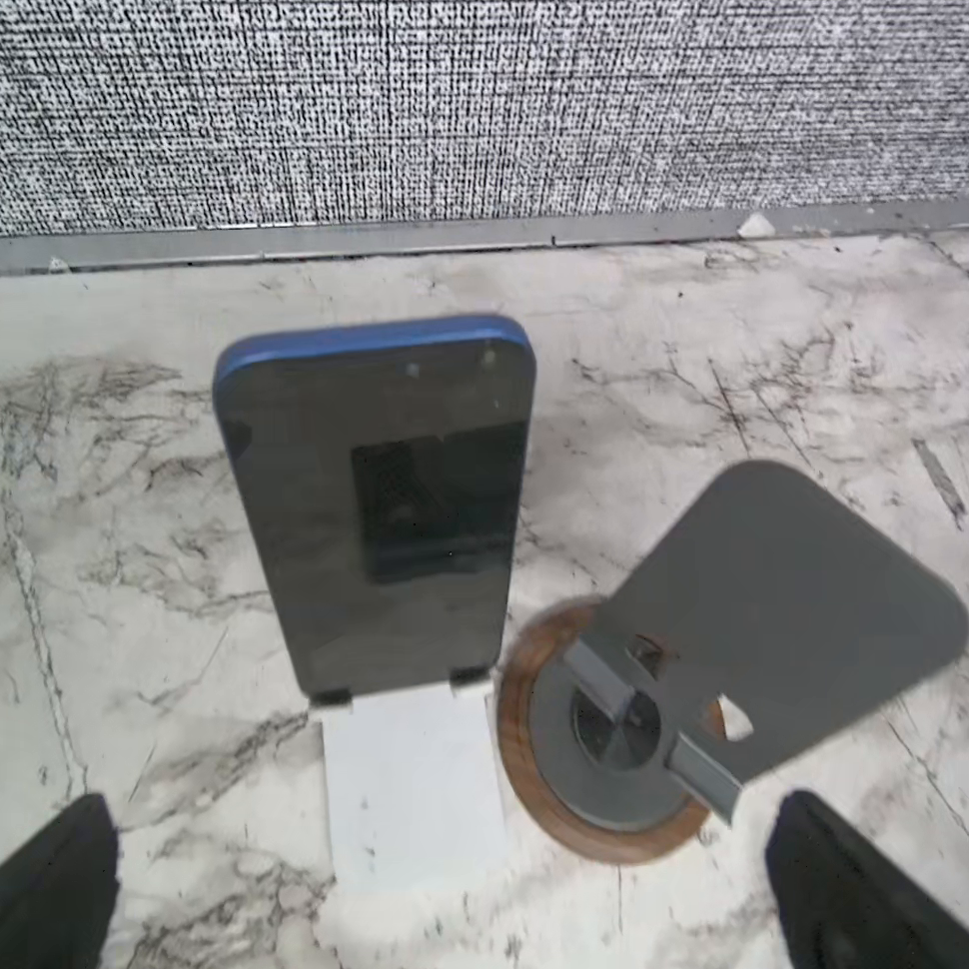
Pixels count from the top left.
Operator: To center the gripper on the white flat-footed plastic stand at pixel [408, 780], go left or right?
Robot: left
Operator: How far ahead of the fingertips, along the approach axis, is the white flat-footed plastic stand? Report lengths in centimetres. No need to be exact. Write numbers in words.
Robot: twelve centimetres
